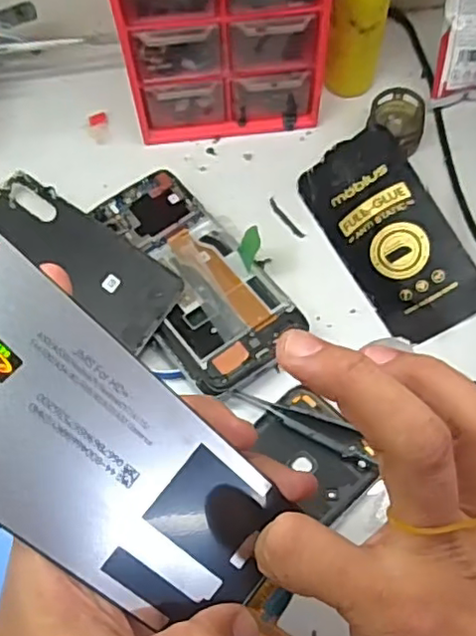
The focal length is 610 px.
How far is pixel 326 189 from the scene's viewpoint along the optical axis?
1.468 ft

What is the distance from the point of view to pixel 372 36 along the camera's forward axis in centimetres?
45.9

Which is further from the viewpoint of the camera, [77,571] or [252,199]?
[252,199]

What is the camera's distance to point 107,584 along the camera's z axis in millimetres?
197

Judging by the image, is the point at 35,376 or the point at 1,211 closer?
the point at 35,376

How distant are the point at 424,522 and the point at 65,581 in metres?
0.121

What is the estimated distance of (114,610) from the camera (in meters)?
0.196

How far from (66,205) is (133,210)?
0.045m

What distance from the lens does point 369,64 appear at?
0.476m

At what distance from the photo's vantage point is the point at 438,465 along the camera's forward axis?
0.174 m

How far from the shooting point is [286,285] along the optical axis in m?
0.419

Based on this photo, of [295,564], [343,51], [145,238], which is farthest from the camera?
[343,51]

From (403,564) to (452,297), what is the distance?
0.255 meters

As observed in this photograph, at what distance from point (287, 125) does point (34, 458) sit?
1.142ft

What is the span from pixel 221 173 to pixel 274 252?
0.240 ft

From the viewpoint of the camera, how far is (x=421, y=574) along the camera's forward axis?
0.588 ft

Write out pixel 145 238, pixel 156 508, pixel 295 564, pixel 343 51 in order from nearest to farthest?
pixel 295 564, pixel 156 508, pixel 145 238, pixel 343 51

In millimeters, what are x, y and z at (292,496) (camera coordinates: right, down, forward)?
(21, 69, 224)

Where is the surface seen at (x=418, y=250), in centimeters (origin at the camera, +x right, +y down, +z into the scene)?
(11.9, -3.8, 42.0)

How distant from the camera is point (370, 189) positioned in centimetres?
44.0

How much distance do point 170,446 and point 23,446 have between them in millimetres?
49

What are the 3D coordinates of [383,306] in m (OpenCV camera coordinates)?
(0.094, -0.003, 0.407)

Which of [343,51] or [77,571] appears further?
[343,51]
